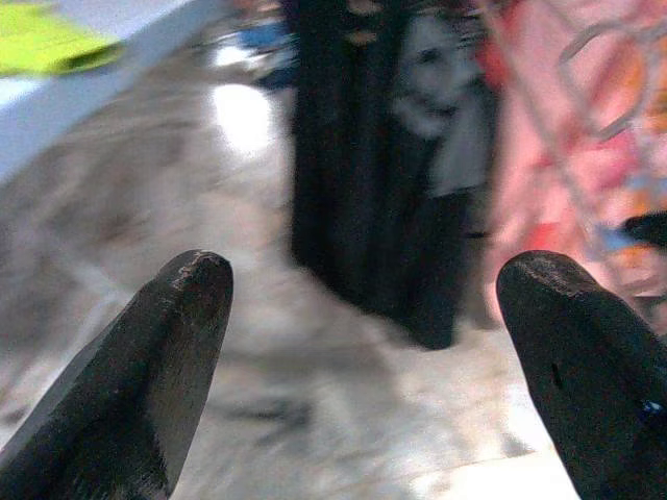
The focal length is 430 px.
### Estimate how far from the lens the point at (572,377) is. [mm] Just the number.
74

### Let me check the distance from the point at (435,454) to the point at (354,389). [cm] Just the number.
19.6

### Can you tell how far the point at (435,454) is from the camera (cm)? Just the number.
80.9

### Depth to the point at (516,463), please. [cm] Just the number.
80.6

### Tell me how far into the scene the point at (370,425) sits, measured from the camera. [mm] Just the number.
840

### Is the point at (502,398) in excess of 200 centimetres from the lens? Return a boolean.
false

